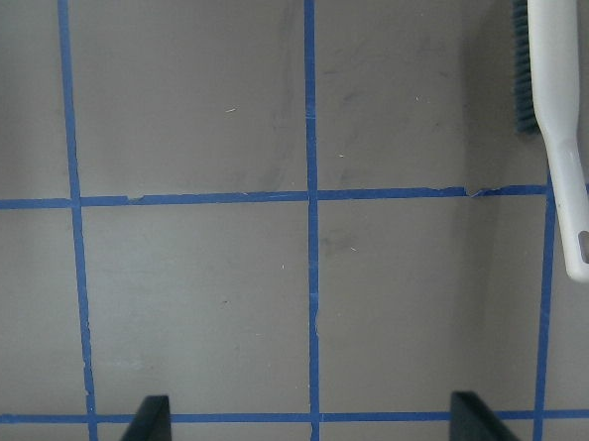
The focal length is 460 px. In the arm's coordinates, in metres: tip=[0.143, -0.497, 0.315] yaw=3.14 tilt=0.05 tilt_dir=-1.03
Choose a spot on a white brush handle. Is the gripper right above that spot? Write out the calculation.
White brush handle: pixel (552, 19)
Spot straight below the gripper: (296, 277)
Offset right in the picture ≈ 0.219 m
Offset up in the picture ≈ 0.223 m
Picture right, in the arm's axes = (cos(yaw), sin(yaw)) = (cos(3.14), sin(3.14)) = (-1.000, 0.002)
Picture up, in the arm's axes = (-sin(yaw), cos(yaw)) = (-0.002, -1.000)
Move = offset right · picture right + offset up · picture up = 0.219 · (-1.000, 0.002) + 0.223 · (-0.002, -1.000) = (-0.219, -0.223) m
New position = tip + move = (0.143, -0.497) + (-0.219, -0.223) = (-0.076, -0.720) m
Distance to move = √((-0.219)² + (-0.223)²) = 0.313 m
Lined up (within 0.02 m)? 0.313 ≥ 0.02, so no
